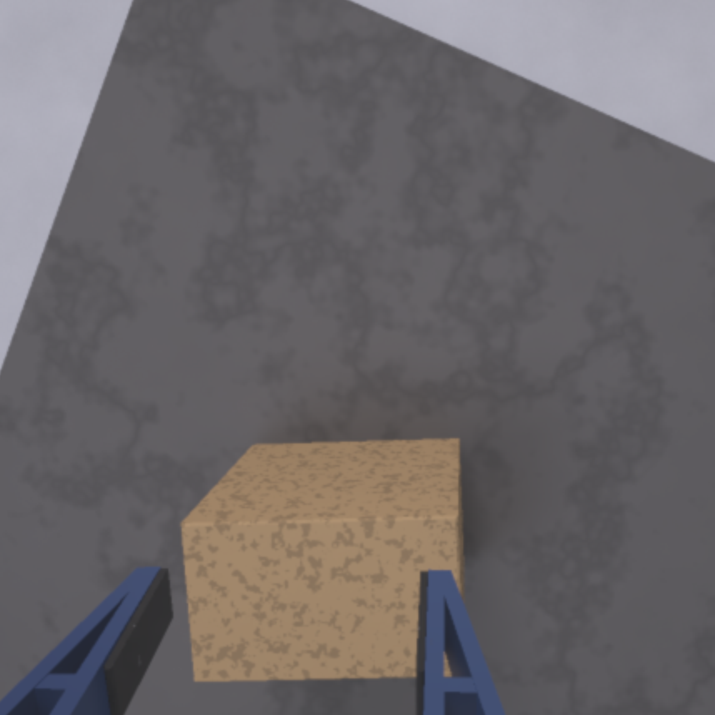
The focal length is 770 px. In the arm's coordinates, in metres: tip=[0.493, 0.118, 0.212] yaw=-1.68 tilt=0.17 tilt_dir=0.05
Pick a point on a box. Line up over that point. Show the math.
Box: at (320, 559)
Spot straight below the gripper: (411, 334)
Offset right in the picture ≈ -0.023 m
Offset up in the picture ≈ -0.061 m
Picture right, in the arm's axes = (cos(yaw), sin(yaw)) = (cos(-1.68), sin(-1.68)) = (-0.109, -0.994)
Picture up, in the arm's axes = (-sin(yaw), cos(yaw)) = (0.994, -0.109)
Move = offset right · picture right + offset up · picture up = -0.023 · (-0.109, -0.994) + (-0.061) · (0.994, -0.109) = (-0.058, 0.030) m
New position = tip + move = (0.493, 0.118) + (-0.058, 0.030) = (0.435, 0.148) m
Distance to move = √((-0.058)² + 0.030²) = 0.065 m
Lined up before moving (within 0.02 m)? 0.065 ≥ 0.02, so no
